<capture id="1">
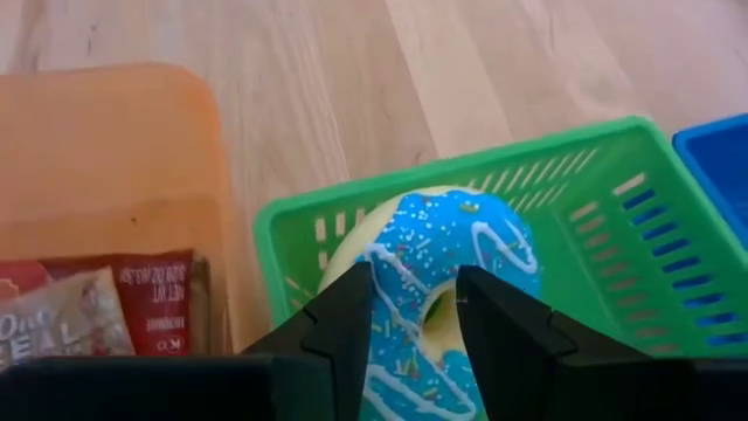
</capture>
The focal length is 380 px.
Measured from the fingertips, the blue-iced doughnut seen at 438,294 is 1 centimeter away.
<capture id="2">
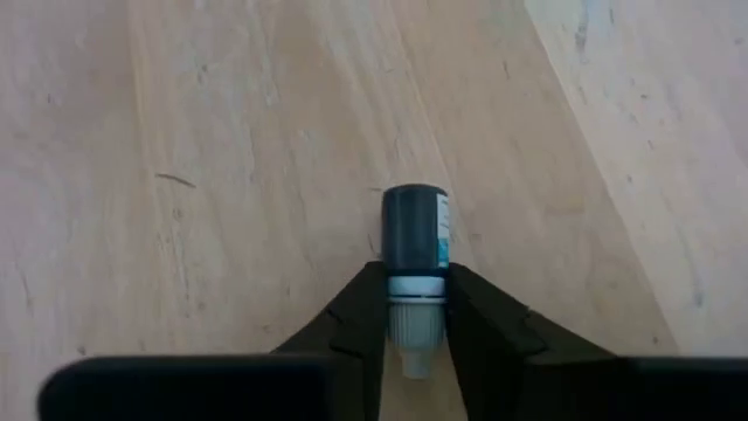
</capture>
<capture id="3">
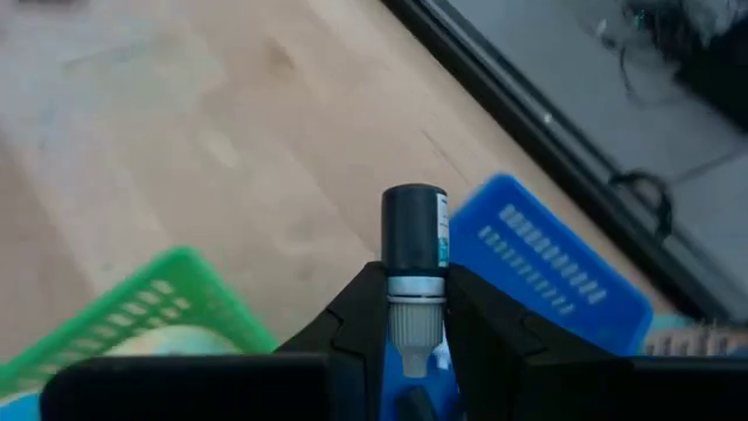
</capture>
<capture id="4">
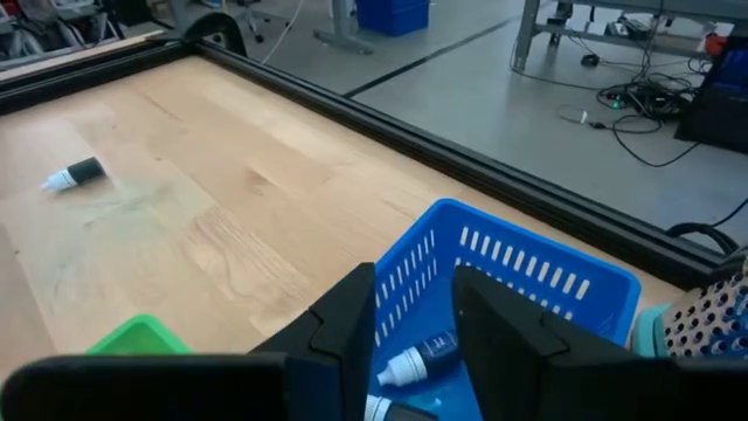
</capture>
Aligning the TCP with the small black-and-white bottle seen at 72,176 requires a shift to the left.
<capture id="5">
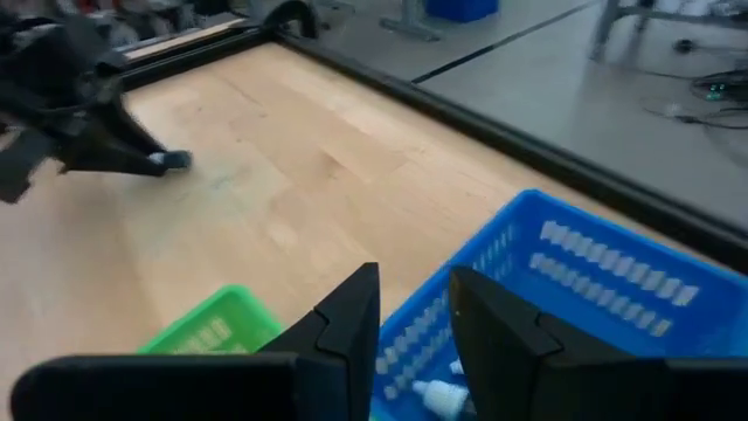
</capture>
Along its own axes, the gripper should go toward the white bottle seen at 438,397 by 2 centimeters right and 9 centimeters down.
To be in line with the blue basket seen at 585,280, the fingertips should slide 11 centimeters right.
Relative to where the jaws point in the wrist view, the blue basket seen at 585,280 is 6 centimeters down.
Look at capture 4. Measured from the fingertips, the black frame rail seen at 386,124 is 30 centimeters away.
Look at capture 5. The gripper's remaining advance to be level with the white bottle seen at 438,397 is 5 centimeters.
